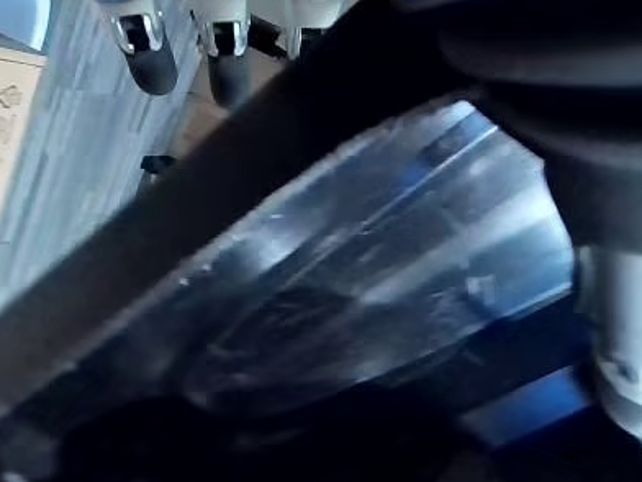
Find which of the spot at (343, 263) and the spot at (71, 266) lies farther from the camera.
the spot at (343, 263)
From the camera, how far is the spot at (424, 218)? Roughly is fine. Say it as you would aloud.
fifteen centimetres
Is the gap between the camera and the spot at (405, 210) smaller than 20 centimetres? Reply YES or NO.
YES
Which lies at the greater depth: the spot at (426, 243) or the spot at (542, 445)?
the spot at (542, 445)
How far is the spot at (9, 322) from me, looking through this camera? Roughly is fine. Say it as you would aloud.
ten centimetres
